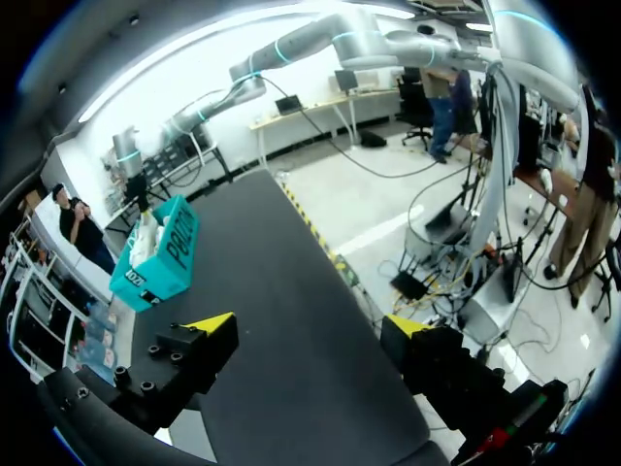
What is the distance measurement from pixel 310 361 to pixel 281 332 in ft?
0.28

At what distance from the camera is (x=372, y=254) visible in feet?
4.58

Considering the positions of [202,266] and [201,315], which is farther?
[202,266]

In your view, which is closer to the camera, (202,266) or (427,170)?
(202,266)

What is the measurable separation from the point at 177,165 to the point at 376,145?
2933 millimetres

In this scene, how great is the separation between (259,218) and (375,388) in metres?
0.60

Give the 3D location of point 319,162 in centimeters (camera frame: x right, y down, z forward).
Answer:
(13.9, -107.2, 278.2)

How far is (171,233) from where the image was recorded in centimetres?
54.8

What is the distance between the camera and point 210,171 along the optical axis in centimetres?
291.2

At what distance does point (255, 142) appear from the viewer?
290.3 centimetres

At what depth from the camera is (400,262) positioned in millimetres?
1155

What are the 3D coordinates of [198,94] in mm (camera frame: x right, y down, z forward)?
(-1614, -2075, 2098)

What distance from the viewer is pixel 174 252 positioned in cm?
52.5

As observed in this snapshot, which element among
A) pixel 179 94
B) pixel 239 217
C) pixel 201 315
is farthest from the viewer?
pixel 179 94

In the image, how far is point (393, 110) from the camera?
11.168 ft

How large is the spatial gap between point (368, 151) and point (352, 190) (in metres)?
1.04

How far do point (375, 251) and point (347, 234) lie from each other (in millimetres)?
303

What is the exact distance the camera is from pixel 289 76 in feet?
7.94

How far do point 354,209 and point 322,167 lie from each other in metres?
1.06

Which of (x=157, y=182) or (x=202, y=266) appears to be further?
(x=157, y=182)

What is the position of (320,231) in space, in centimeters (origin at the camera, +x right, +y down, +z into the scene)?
(9.2, -5.6, 176.1)

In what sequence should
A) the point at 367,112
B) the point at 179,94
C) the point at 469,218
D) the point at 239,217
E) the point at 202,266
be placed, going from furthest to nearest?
1. the point at 367,112
2. the point at 179,94
3. the point at 469,218
4. the point at 239,217
5. the point at 202,266

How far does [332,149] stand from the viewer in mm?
3055
